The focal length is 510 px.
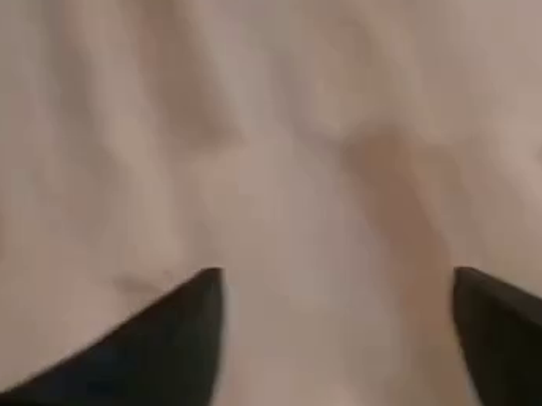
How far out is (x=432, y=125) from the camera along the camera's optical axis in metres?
0.256

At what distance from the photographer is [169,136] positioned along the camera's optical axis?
0.287m

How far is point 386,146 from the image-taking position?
259mm

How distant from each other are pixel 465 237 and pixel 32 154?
0.800ft

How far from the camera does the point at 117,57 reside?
0.308 m

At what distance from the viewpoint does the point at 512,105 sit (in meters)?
0.249

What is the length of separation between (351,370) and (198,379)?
16.5 cm

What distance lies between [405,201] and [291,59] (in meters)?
0.101

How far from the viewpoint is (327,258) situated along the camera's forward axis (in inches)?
9.90

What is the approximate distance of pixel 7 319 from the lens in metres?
0.282

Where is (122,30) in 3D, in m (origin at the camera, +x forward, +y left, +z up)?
(0.312, 0.089, 0.103)

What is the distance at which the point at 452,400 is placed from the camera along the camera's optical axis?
0.223m

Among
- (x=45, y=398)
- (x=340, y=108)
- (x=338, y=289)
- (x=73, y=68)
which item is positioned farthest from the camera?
(x=73, y=68)

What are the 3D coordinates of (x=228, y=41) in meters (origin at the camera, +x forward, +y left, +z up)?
(0.294, 0.024, 0.092)

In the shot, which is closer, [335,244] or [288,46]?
[335,244]

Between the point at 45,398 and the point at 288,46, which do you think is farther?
the point at 288,46

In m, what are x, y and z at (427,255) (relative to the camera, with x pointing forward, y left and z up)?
(0.241, -0.075, -0.025)

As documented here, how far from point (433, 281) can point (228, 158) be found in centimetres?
12.2

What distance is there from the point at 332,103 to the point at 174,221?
0.104 metres

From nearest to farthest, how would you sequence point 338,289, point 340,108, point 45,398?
point 45,398, point 338,289, point 340,108

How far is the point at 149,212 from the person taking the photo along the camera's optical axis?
0.279m

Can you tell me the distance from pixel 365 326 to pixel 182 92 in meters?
0.162
